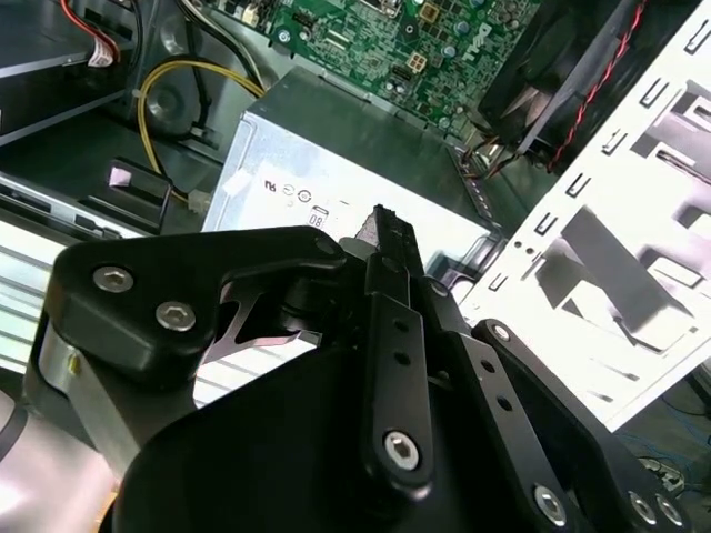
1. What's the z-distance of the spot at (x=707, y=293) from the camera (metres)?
0.425 metres
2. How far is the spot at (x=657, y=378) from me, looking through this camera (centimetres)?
48.7 centimetres
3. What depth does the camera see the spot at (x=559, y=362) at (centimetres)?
47.9 centimetres
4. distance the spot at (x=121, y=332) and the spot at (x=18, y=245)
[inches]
8.1 inches
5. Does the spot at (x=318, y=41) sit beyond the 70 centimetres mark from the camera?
no
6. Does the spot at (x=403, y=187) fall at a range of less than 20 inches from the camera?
yes
